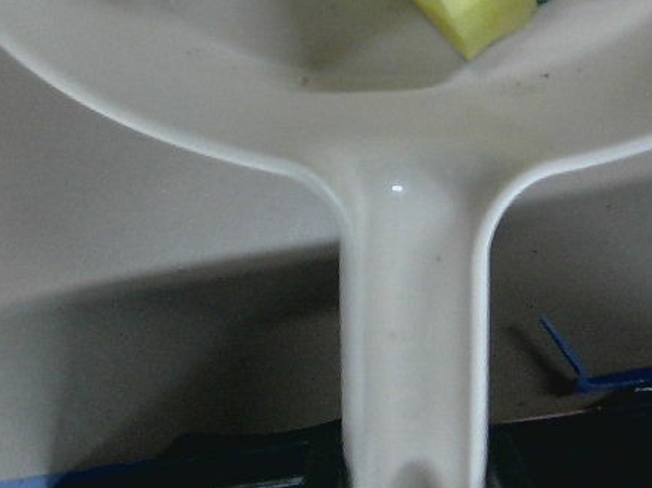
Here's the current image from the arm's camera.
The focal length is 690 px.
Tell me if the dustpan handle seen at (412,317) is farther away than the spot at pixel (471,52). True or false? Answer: False
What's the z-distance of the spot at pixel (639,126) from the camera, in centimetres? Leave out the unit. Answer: 14.8
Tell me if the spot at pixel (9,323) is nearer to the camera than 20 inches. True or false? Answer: True
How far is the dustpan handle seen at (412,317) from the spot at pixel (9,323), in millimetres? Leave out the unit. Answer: 177
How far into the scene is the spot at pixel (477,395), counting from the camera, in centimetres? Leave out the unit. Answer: 14.3
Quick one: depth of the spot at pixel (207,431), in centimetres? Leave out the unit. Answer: 26.9
